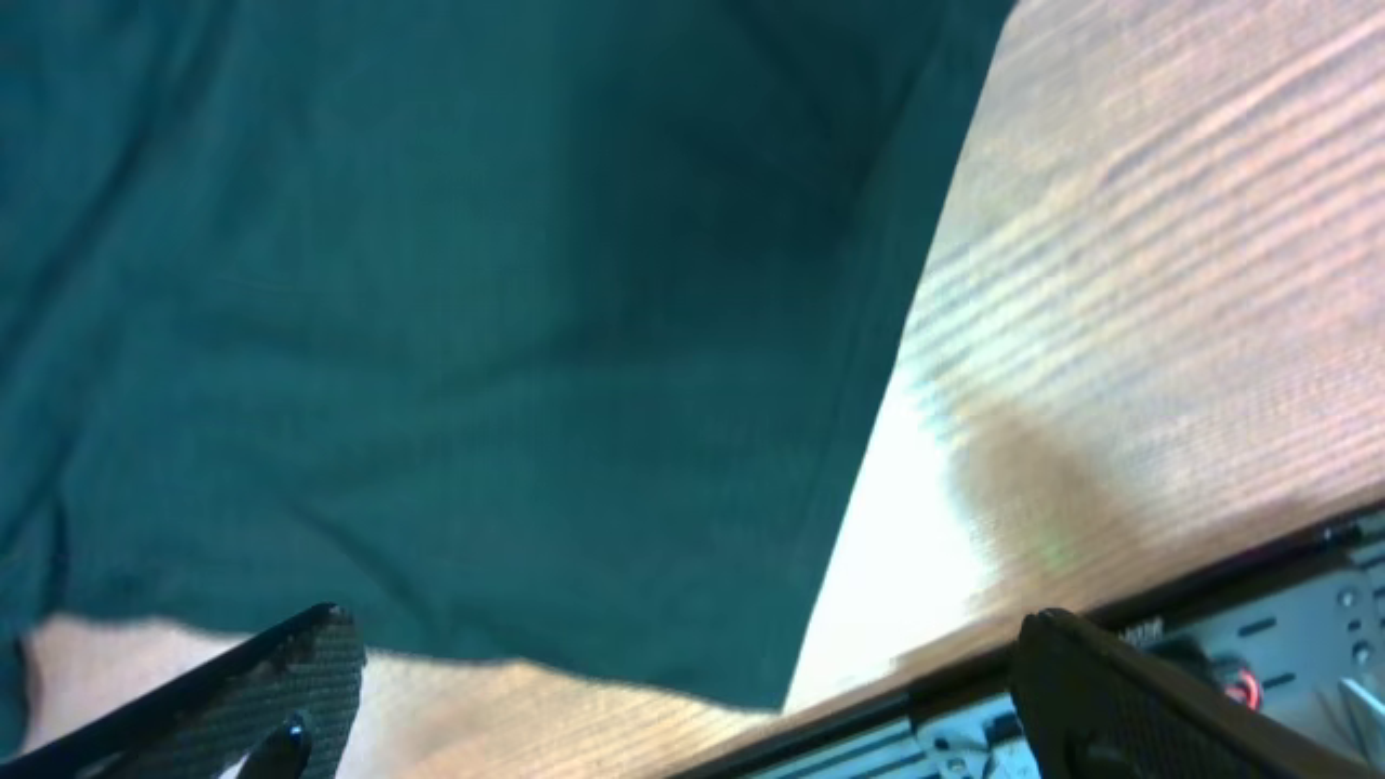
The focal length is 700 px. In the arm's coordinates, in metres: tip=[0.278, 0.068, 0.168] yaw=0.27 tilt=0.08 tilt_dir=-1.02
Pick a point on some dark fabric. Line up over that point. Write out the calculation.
Dark fabric: at (464, 258)
Going straight down, the gripper lands at: (678, 245)
Gap right in the image ≈ -0.076 m
Gap up in the image ≈ -0.005 m
Image right, in the arm's axes = (cos(yaw), sin(yaw)) = (cos(0.27), sin(0.27)) = (0.964, 0.267)
Image up, in the arm's axes = (-sin(yaw), cos(yaw)) = (-0.267, 0.964)
Move = gap right × image right + gap up × image up = -0.076 × (0.964, 0.267) + (-0.005) × (-0.267, 0.964) = (-0.072, -0.025) m
New position = tip + move = (0.278, 0.068) + (-0.072, -0.025) = (0.206, 0.043) m
Length of the move = √((-0.072)² + (-0.025)²) = 0.076 m
Lined up to begin with (within 0.02 m)? 0.076 ≥ 0.02, so no
